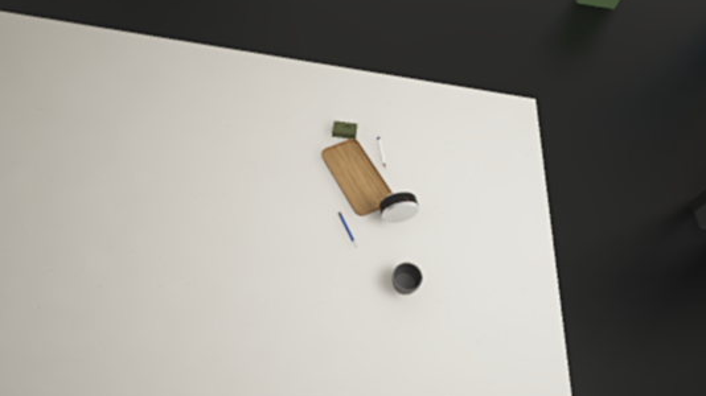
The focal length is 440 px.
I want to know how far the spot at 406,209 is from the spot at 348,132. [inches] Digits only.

10.8

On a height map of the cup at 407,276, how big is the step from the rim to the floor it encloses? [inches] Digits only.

1.5

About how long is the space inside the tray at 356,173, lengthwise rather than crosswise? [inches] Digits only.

8.0

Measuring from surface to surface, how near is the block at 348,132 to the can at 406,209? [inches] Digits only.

8.6

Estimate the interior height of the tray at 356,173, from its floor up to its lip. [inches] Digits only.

0.4

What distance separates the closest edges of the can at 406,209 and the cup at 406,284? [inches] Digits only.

4.4

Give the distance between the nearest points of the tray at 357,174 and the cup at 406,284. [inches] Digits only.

5.9

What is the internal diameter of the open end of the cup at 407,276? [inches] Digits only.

2.2

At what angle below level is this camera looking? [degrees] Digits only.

58

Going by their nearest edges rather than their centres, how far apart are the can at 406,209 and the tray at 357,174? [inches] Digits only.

0.4

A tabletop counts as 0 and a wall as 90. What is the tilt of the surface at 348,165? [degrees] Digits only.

0

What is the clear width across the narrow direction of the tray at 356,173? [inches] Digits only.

3.9

